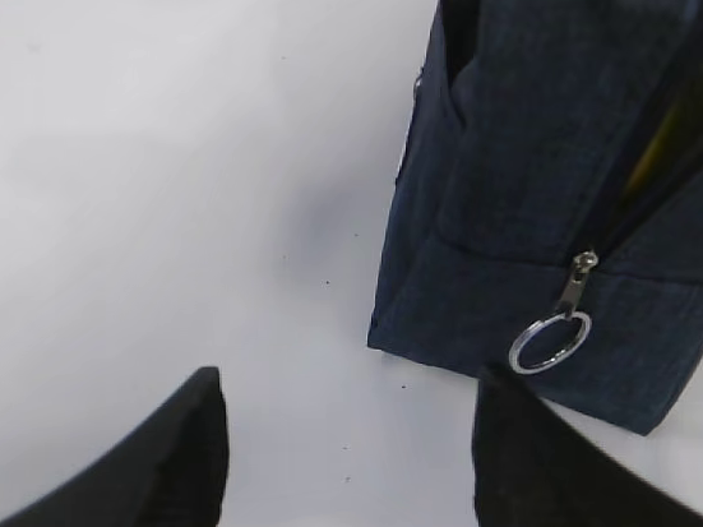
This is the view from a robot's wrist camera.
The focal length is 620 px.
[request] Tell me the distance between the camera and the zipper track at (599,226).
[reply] ~0.183 meters.
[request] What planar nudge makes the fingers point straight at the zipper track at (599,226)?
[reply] 0.074 meters right and 0.011 meters up.
